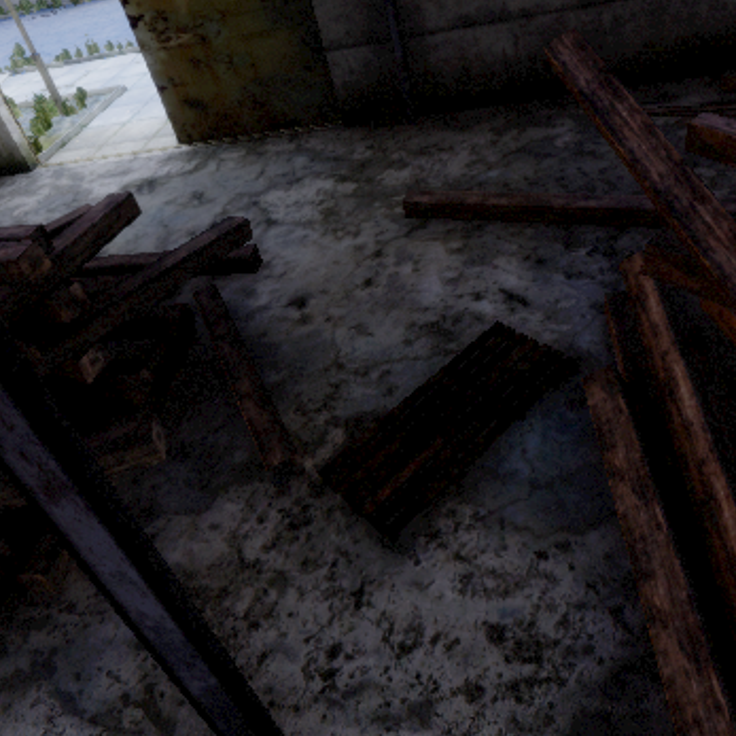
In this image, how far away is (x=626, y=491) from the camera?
3971mm

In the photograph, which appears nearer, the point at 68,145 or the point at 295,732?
the point at 295,732

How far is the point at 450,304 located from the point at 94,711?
397cm

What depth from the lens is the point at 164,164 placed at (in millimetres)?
10282

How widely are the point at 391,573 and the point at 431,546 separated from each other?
31 cm

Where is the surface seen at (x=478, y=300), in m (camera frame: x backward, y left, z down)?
(-6.22, -1.02, -0.67)

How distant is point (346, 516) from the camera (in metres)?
4.90

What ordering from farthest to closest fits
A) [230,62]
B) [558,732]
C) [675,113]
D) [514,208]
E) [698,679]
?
[230,62] → [675,113] → [514,208] → [558,732] → [698,679]

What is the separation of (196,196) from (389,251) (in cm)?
351

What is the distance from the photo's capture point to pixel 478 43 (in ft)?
28.2

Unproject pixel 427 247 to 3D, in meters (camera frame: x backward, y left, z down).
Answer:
(-7.02, -0.63, -1.32)

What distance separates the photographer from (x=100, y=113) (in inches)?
524

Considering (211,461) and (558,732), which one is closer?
(558,732)

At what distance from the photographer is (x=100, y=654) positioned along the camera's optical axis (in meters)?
4.61

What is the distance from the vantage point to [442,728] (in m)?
3.85

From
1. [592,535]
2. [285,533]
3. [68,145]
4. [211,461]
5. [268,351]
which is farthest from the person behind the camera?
[68,145]

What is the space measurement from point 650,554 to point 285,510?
97.4 inches

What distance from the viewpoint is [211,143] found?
10.5 metres

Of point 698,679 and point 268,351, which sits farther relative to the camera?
point 268,351

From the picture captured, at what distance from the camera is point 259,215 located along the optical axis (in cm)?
836

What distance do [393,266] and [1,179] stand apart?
8269 millimetres

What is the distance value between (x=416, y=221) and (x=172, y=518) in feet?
13.2

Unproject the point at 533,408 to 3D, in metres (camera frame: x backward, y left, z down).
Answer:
(-5.18, -1.24, 0.26)
